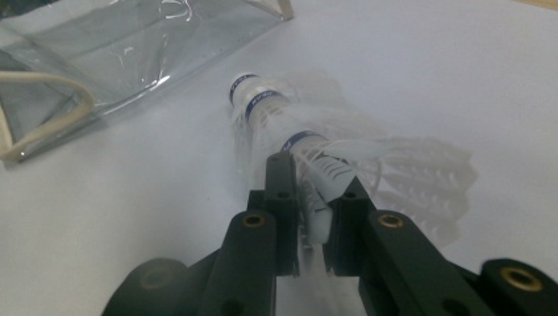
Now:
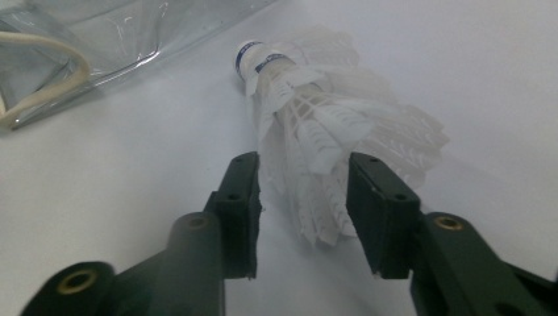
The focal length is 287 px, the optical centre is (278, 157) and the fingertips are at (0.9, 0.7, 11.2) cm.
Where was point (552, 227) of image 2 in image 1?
out of view
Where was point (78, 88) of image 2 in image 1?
[82, 120]
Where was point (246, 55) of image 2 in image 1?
[239, 90]
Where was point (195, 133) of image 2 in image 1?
[194, 163]
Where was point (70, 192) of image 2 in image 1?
[72, 225]
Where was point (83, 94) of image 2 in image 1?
[87, 124]
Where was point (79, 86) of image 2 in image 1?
[84, 117]
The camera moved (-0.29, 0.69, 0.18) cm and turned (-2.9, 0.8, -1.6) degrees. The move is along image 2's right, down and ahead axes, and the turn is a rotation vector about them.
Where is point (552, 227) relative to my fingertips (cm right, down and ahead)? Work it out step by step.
Same point in image 1: out of view, so can't triangulate
Estimated depth ≈ 11.8 cm
Right of the camera = (x − centre x) × depth / focal length = (552 − 278) × 11.8 / 287 = 11.3 cm
Down from the camera = (y − centre y) × depth / focal length = (227 − 157) × 11.8 / 287 = 2.9 cm
Offset = (right, down, depth) − fingertips = (11.3, 2.9, 11.8) − (0.9, 0.7, 11.2) = (10.4, 2.2, 0.6) cm
Between the fingers? no
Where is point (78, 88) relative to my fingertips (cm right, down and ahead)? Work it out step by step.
Same point in image 1: (82, 120)
Lens distortion: small
With the camera's turn undone = (82, 120) rotated by (2.9, -0.8, 1.6) degrees = (76, 99)
Parallax in y = 99 − 88 = 11 px
Pixels from centre = 99 − 157 = -58 px
Depth = (focal length × move down − pixels from centre × move ahead) / parallax = (287 × 0.69 − (-58) × 0.18) / 11 = (198.03 − (-10.44)) / 11 = 208.47 / 11 = 19.0 cm
Right of the camera = (x − centre x) × depth / focal length = (78 − 278) × 19.0 / 287 = -13.2 cm
Down from the camera = (y − centre y) × depth / focal length = (88 − 157) × 19.0 / 287 = -4.6 cm
Offset = (right, down, depth) − fingertips = (-13.2, -4.6, 19.0) − (0.9, 0.7, 11.2) = (-14.1, -5.3, 7.8) cm
Between the fingers? no
